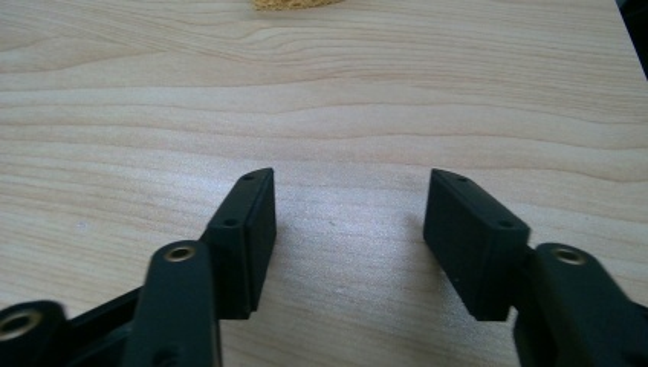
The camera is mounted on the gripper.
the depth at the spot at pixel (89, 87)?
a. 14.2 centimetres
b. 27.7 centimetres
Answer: a.
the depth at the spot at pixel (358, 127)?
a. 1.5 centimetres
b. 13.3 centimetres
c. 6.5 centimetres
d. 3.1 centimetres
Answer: b.
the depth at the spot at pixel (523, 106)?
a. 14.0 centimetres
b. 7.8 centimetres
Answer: a.
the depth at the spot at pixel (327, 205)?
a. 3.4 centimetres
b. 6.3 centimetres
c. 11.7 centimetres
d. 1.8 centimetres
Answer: c.
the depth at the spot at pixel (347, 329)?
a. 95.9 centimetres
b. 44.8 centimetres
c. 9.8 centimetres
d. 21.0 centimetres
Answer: c.
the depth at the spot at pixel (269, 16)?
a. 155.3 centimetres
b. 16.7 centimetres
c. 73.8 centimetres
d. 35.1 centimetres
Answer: b.
